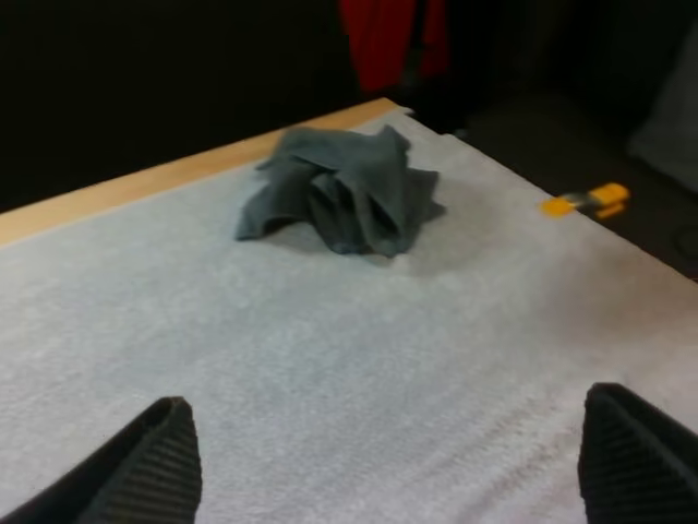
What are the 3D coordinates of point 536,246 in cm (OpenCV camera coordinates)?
(19.4, -3.2, 75.1)

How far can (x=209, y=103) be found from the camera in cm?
114.0

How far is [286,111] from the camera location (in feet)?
4.157

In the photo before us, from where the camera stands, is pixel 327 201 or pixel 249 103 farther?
pixel 249 103

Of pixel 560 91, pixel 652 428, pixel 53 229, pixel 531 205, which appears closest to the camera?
pixel 652 428

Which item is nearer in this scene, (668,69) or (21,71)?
(21,71)

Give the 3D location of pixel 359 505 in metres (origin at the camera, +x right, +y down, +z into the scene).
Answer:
(-0.004, 0.172, 0.494)

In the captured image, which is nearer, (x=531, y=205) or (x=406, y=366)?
(x=406, y=366)

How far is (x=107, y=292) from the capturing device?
2.094ft

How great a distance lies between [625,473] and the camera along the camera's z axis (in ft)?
0.290

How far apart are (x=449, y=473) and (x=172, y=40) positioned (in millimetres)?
812

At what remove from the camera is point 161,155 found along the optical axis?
1.133 meters

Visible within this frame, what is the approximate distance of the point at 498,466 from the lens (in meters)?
0.529

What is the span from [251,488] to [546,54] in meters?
1.345

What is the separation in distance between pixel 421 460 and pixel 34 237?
0.456m

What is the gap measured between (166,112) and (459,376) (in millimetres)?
732

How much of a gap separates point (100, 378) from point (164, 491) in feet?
1.684

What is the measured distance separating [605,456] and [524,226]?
70.7 centimetres

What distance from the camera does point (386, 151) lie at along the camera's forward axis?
70.3 cm

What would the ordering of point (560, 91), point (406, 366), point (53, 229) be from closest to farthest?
point (406, 366)
point (53, 229)
point (560, 91)

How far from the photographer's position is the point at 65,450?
1.670 ft

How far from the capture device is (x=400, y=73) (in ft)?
4.464

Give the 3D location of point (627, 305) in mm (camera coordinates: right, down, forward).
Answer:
(271, 32, 688)
